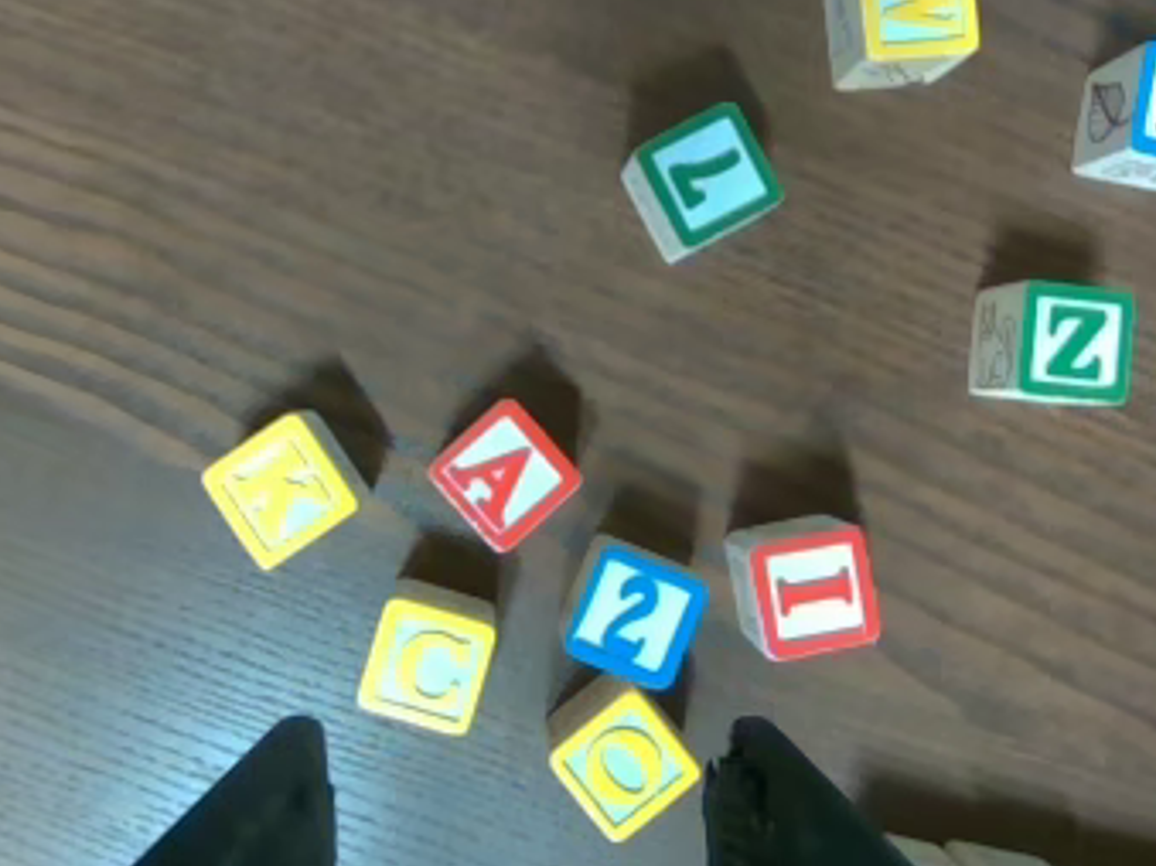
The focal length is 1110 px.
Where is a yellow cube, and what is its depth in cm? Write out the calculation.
Pixel: (281, 485)
Edges: (229, 526), (338, 449)
Apparent span = sqrt((338 - 229)^2 + (526 - 449)^2) = 133 px
Real span ≈ 3.4 cm
Depth = focal length * real span / apparent span = 1110 * 3.4 / 133 = 28.4 cm
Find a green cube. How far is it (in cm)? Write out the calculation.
Pixel: (1055, 325)
Edges: (1046, 404), (1058, 285)
Apparent span = sqrt((1058 - 1046)^2 + (404 - 285)^2) = 120 px
Real span ≈ 3.1 cm
Depth = focal length * real span / apparent span = 1110 * 3.1 / 120 = 28.7 cm
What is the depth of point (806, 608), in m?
0.285
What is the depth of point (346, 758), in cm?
31.3
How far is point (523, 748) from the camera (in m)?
0.314
